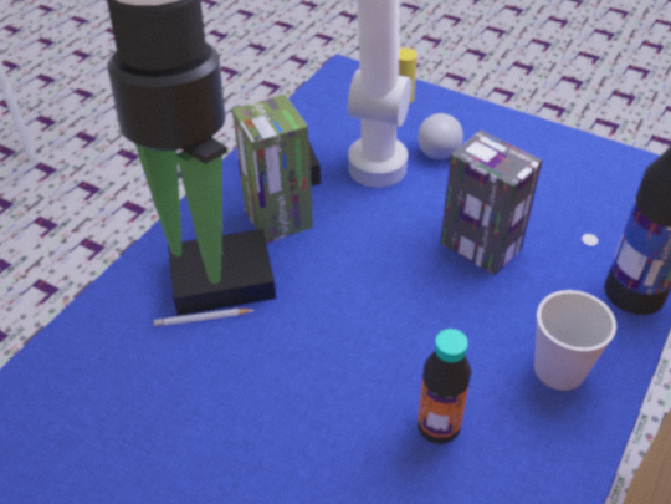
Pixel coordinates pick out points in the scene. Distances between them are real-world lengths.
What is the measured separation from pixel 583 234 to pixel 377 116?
32.4cm

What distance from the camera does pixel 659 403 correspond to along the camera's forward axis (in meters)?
1.870

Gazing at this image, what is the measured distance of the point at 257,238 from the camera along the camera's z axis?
1017 mm

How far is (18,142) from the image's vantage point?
260.8cm

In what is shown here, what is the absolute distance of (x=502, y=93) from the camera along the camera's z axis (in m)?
2.759

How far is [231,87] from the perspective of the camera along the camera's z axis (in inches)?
110.61

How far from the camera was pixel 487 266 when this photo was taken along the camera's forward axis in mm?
1013

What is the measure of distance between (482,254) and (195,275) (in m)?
0.368

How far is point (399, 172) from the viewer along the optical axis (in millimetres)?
1126

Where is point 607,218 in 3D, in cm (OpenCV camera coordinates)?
(37.7, -4.7, 108.4)

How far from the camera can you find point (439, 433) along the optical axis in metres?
0.829

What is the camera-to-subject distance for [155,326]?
959 millimetres

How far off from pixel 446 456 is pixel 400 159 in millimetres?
456

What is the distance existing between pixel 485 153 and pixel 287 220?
27.8 centimetres

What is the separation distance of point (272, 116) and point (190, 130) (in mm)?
488

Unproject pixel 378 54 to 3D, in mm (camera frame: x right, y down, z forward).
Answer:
(54, -247, 978)

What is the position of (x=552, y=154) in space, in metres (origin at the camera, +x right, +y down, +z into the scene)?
(0.328, -0.147, 1.181)
